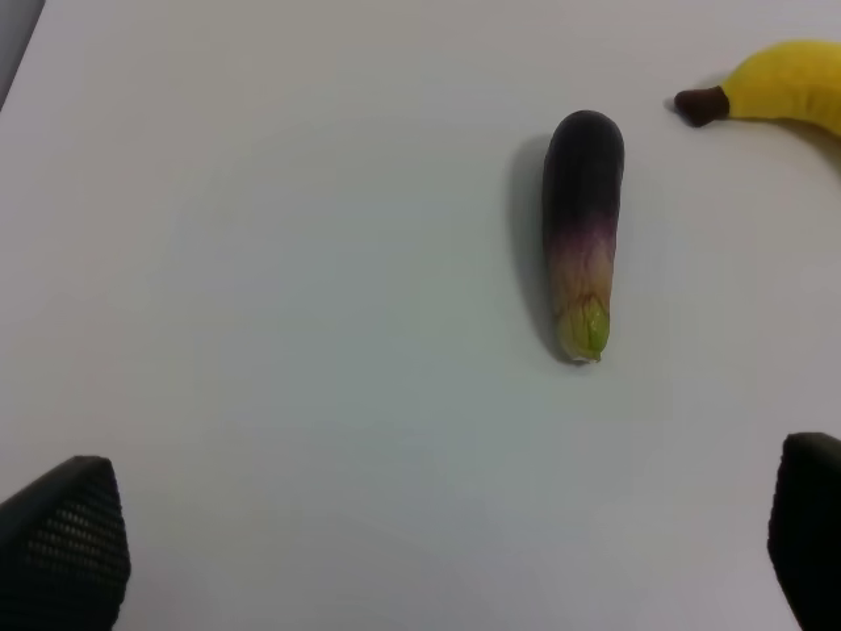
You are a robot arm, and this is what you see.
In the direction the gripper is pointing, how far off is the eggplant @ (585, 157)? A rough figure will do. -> 13 inches
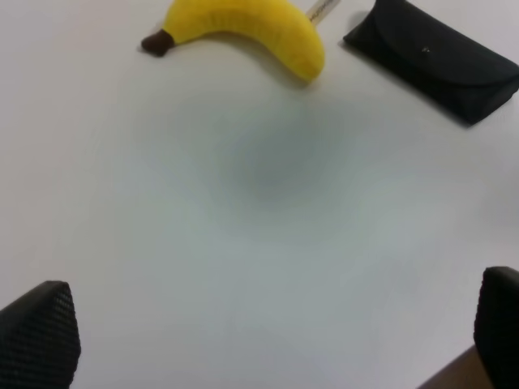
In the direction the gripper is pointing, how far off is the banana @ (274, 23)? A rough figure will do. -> 16 inches
